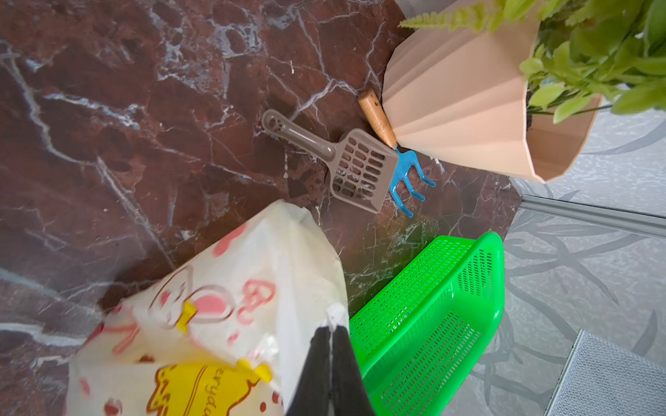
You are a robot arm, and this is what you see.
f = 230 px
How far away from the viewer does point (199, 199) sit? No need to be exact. About 239 millimeters.
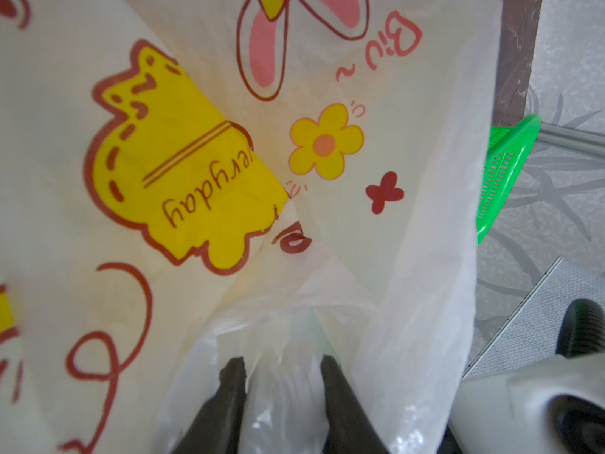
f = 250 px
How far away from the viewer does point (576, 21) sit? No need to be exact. About 462 millimeters.
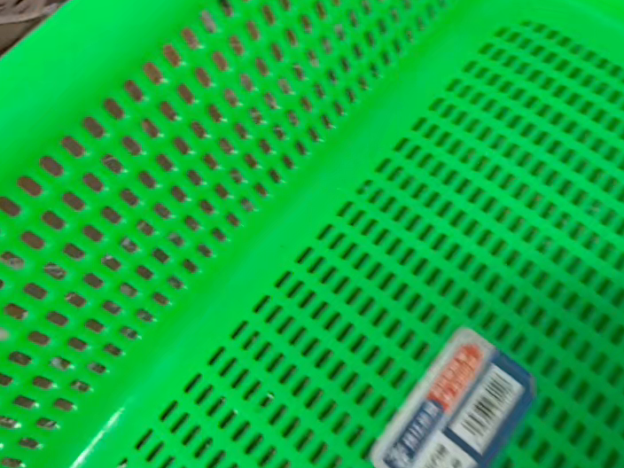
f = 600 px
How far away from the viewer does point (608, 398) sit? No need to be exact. About 185 millimeters.
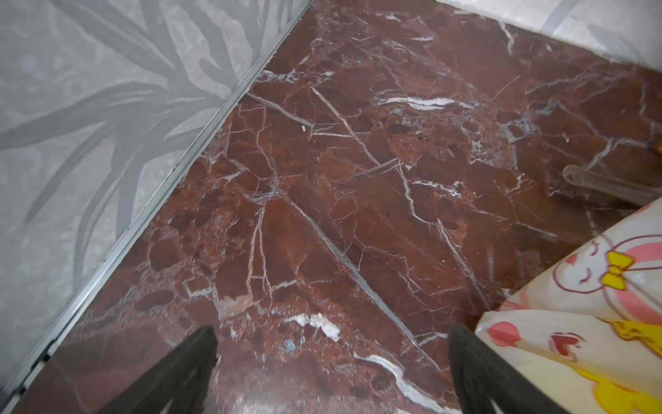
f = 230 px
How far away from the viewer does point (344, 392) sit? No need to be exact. About 207 millimeters.
